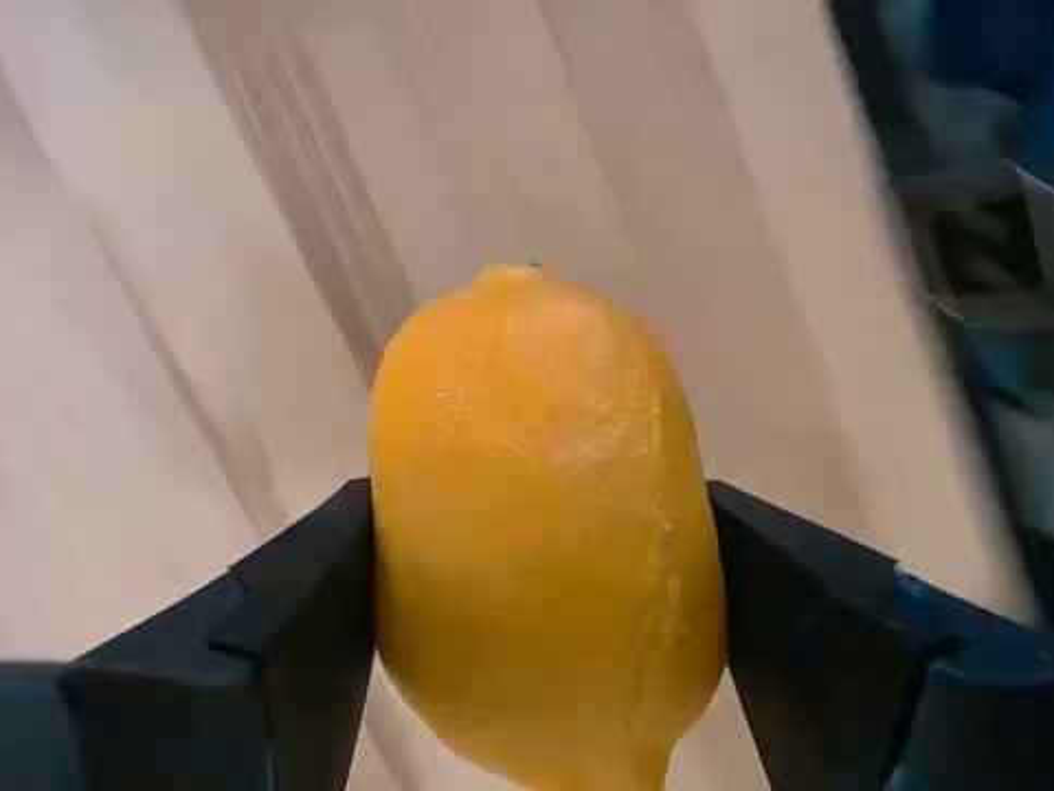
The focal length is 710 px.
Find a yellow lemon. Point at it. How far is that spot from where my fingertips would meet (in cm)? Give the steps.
Where the fingertips would meet: pixel (543, 527), depth: about 11.0 cm
Yellow lemon: pixel (552, 596), depth: about 8.5 cm
Forward = object depth - fingertip depth = 8.5 - 11.0 = -2.5 cm
Right of the fingertips: about -0.1 cm
Down from the fingertips: about 0.4 cm
Total distance = sqrt(forward^2 + right^2 + down^2) = sqrt((-2.5)^2 + (-0.1)^2 + 0.4^2) = 2.5 cm
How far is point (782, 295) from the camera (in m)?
0.228
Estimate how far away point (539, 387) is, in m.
0.093
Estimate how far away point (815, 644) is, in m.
0.074
